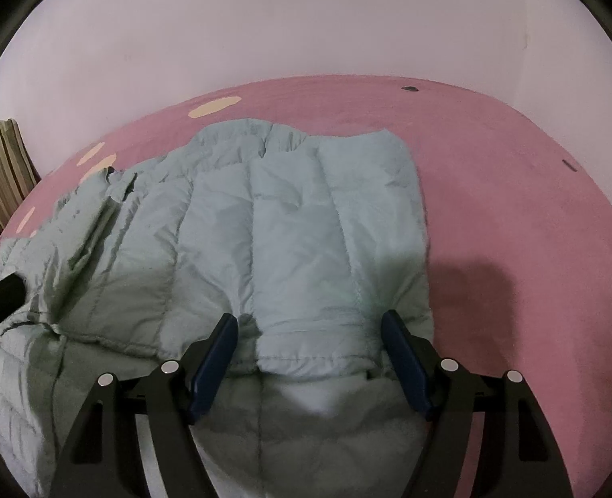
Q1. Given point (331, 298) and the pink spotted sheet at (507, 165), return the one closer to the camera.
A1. point (331, 298)

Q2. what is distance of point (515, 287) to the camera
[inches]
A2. 4.8 inches

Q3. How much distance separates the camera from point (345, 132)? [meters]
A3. 0.259 meters

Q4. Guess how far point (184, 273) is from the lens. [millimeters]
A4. 141 millimeters

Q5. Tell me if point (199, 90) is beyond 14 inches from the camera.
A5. yes

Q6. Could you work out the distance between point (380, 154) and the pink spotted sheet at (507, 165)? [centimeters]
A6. 19.2 centimeters

